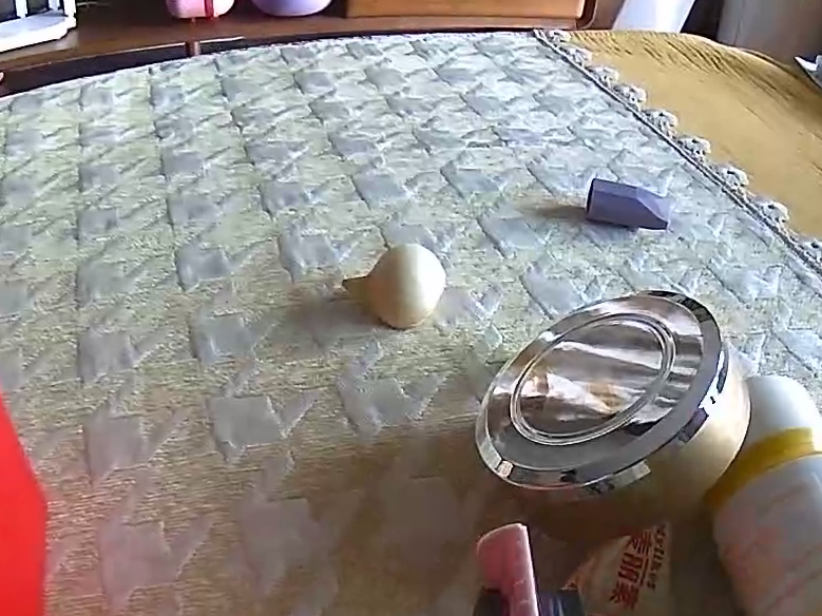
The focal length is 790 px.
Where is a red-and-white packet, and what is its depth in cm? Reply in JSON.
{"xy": [631, 577], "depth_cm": 20.7}
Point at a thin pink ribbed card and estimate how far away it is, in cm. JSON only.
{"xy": [512, 572], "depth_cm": 13.3}
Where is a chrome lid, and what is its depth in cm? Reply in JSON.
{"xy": [610, 387], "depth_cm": 21.3}
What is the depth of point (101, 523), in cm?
20.8
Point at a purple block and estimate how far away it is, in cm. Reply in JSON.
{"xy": [626, 203], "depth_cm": 34.4}
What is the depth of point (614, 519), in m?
0.20
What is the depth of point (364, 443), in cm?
24.4
